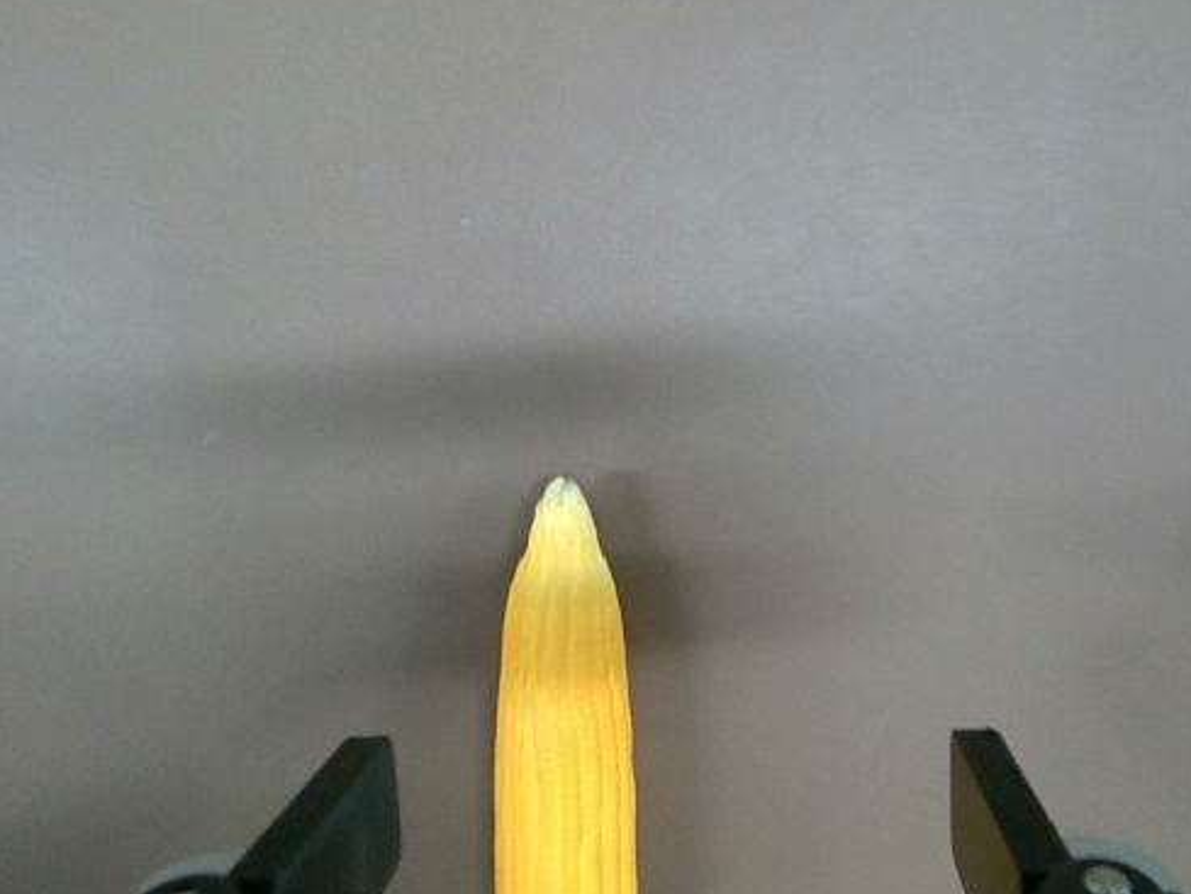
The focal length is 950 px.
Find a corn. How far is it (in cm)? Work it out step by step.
Pixel: (563, 719)
Endpoints: (498, 729), (632, 729)
Span in the image = 632 - 498 = 134 px
Actual span ~ 4.7 cm
Depth = focal length * actual span / span in the image = 950 * 4.7 / 134 = 33.3 cm
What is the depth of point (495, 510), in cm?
35.2
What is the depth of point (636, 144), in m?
0.339
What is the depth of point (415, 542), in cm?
35.2
